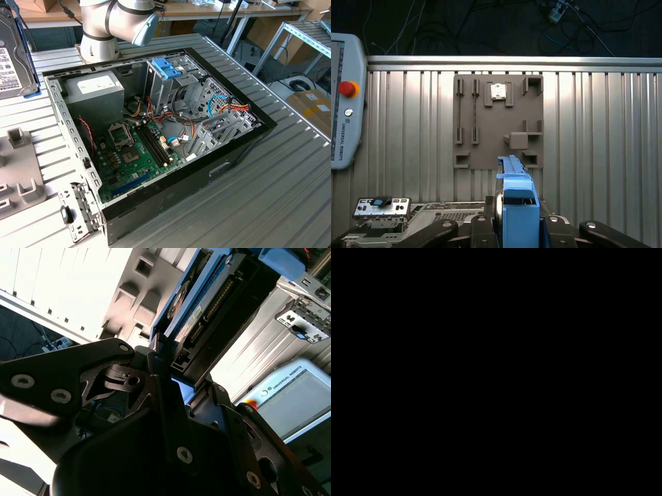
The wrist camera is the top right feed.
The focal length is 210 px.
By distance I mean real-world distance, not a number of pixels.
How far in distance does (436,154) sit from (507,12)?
1200 mm

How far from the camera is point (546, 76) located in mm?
486

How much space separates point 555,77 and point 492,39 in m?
0.97

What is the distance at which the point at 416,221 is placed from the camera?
0.37 metres

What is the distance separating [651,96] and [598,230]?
0.52 meters

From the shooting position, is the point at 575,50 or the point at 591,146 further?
the point at 575,50

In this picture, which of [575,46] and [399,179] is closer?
[399,179]

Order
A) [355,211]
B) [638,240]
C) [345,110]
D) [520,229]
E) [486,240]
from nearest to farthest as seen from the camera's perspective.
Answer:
[486,240] < [520,229] < [355,211] < [345,110] < [638,240]

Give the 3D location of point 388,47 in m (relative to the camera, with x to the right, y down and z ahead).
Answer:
(-0.702, -0.514, 1.320)

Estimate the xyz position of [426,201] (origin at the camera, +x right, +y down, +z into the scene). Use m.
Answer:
(-0.161, 0.173, 0.469)

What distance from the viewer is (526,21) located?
1334 millimetres

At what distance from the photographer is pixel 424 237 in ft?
0.30

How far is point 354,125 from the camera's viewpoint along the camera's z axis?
1.435 feet

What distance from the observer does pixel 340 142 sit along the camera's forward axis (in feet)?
1.43

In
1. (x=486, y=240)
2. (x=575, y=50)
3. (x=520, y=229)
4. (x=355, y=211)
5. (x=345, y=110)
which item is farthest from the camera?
(x=575, y=50)

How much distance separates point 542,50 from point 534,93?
0.98 metres

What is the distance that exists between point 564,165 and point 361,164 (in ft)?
1.55

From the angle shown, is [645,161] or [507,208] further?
[645,161]

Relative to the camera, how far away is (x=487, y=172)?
47.3 centimetres

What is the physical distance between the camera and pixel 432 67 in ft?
1.57

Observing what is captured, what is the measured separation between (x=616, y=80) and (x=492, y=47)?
0.98 metres

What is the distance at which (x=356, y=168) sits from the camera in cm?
46.8

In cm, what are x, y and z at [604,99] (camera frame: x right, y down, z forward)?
(25.9, -6.4, 48.6)
